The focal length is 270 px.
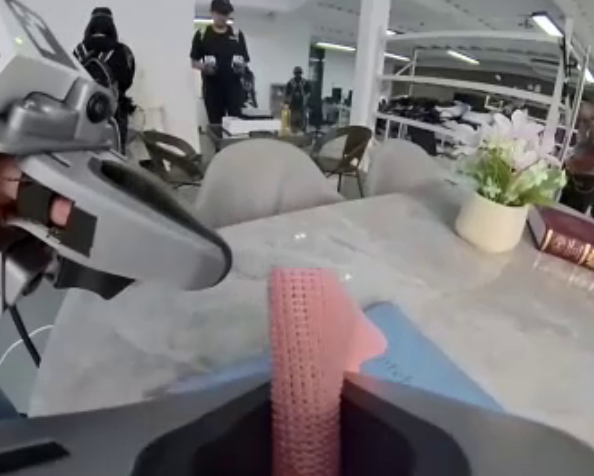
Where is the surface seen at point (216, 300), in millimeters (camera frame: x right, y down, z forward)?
(-84, 65, 274)

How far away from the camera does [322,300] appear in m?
0.08

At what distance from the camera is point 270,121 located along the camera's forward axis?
66.41 inches

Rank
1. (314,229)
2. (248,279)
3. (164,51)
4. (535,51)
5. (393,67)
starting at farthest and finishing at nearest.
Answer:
1. (393,67)
2. (164,51)
3. (535,51)
4. (314,229)
5. (248,279)

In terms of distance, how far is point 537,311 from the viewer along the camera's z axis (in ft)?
0.85

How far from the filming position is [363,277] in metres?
0.32

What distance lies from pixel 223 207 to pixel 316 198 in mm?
239

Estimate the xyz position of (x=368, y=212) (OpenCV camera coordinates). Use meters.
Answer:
(0.129, -0.045, 0.474)

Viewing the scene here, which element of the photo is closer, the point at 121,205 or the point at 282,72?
the point at 121,205

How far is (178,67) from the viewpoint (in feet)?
9.02

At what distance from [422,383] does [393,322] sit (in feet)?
0.22

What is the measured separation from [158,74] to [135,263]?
3550 millimetres

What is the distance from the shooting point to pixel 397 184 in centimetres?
86.9

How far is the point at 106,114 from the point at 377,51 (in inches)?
134.49

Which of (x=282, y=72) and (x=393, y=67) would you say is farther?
(x=282, y=72)

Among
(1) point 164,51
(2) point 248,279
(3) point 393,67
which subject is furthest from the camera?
(3) point 393,67

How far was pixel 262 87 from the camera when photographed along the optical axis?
4.68 metres

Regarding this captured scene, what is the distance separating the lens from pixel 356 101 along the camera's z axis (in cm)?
301.5

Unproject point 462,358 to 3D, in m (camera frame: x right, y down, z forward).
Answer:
(0.152, 0.112, 0.214)

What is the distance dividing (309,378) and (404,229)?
1.308 feet

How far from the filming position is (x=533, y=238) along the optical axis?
42.1 cm

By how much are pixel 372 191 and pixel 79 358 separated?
77.0 centimetres

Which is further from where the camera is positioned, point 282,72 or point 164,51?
point 282,72
